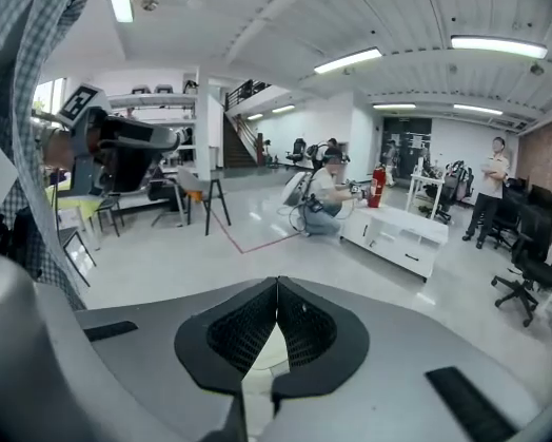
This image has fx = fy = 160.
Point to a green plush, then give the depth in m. green plush not found
how far away is the spot at [273, 253] from the camera in this shot
(in m) 1.5 m
Find the low white cabinet and give the pixel. [408, 237]
